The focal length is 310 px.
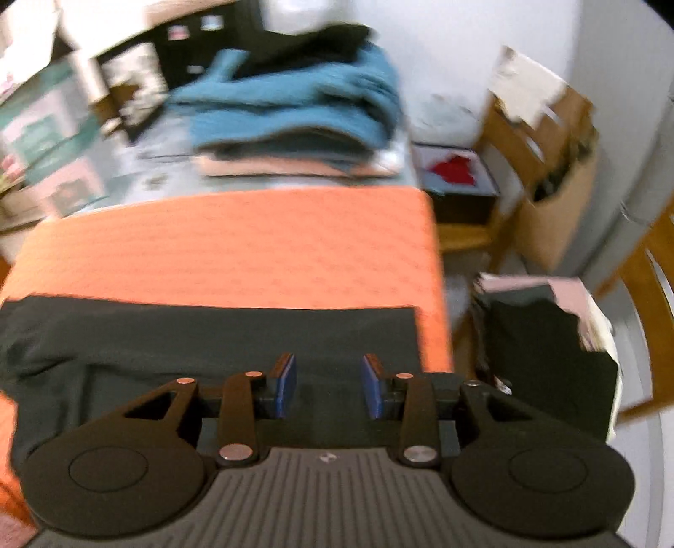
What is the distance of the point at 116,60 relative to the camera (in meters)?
0.457

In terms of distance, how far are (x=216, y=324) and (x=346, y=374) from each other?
0.138m

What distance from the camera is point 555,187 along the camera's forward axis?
0.539 meters

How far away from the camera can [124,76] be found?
0.512 meters

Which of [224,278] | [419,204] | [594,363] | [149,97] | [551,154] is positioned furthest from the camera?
[149,97]

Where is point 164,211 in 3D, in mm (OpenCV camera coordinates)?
(-254, -114, 425)

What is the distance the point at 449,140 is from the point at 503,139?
17.8 cm

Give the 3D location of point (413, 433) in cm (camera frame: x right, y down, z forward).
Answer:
(1.8, 3.3, 6.2)

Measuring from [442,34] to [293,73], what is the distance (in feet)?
2.503

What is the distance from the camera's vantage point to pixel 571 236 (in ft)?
2.138

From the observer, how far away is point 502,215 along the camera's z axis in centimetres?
81.1

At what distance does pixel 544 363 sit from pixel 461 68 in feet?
3.042

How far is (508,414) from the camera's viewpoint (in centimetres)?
7.0

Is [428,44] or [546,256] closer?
[546,256]

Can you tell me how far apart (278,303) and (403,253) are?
14.6cm

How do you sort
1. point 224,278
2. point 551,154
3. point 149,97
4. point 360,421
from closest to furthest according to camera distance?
point 360,421, point 224,278, point 551,154, point 149,97

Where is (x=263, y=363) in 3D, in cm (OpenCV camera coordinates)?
(-5.9, 6.9, 27.0)

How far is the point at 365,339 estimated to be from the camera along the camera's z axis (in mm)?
275

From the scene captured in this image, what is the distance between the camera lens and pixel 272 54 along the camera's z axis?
0.328m

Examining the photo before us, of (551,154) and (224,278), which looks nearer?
(224,278)

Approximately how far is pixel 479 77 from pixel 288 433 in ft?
3.730

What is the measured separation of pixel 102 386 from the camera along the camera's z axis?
0.259 metres

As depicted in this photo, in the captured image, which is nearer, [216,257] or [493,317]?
[216,257]
